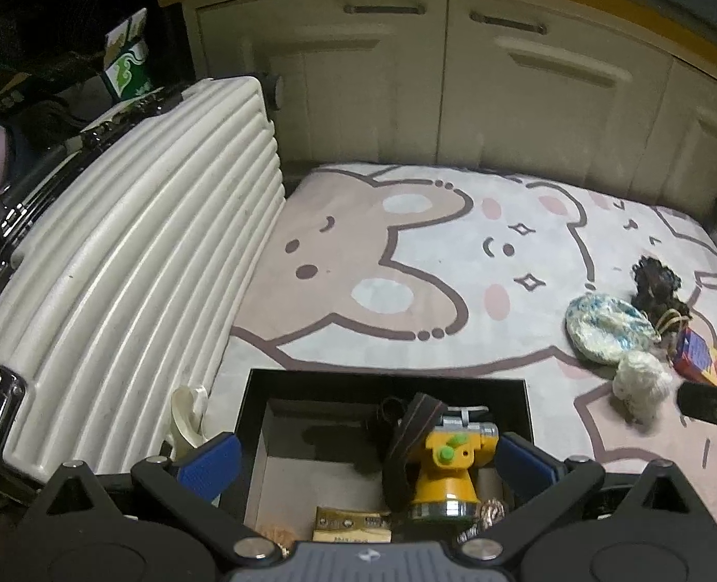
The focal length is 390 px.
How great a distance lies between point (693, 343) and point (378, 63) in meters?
0.541

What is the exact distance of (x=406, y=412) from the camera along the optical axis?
0.248m

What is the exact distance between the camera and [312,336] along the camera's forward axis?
36.8 centimetres

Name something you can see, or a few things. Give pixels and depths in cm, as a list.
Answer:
- ribbed suitcase (126, 290): 22.6 cm
- bear-print mat (420, 278): 41.0 cm

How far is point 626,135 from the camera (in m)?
0.476

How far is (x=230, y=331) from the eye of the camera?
39.3 cm

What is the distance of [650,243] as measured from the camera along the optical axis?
0.468m

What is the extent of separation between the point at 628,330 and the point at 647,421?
0.092 m

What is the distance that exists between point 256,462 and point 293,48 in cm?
52.5

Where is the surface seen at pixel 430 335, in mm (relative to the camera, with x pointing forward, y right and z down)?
(358, 67, 42)

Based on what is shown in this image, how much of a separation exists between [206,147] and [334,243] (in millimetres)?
198

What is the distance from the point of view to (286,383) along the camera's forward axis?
0.903 ft

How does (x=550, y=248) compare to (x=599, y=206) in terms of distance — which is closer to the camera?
(x=550, y=248)

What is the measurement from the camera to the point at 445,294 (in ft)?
1.287

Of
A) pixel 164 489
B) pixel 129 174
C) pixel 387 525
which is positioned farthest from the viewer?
pixel 129 174

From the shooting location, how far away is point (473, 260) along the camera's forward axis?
42.7 centimetres

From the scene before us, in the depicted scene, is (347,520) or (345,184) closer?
(347,520)

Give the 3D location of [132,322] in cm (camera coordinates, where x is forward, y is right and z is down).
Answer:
(23.5, -15.6, 1.7)
